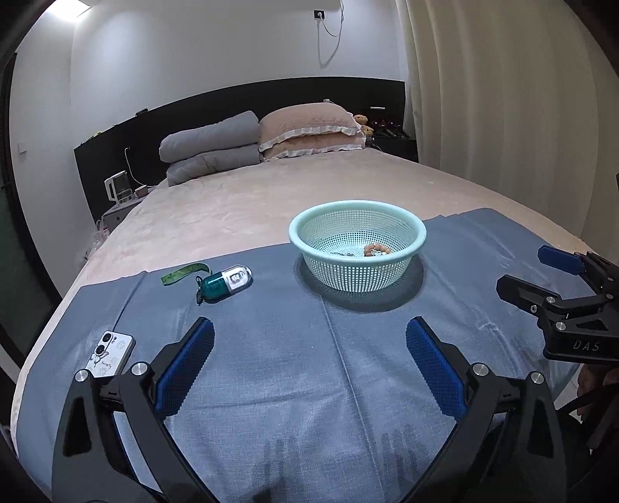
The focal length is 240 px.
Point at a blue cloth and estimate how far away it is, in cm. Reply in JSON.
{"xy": [310, 400], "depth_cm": 19.9}
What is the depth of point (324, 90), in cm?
154.1
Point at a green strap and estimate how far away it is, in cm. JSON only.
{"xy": [175, 276], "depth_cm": 38.8}
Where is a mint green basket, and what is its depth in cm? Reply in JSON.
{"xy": [332, 235], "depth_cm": 43.6}
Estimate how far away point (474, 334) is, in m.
0.230
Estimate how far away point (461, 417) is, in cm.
4.9
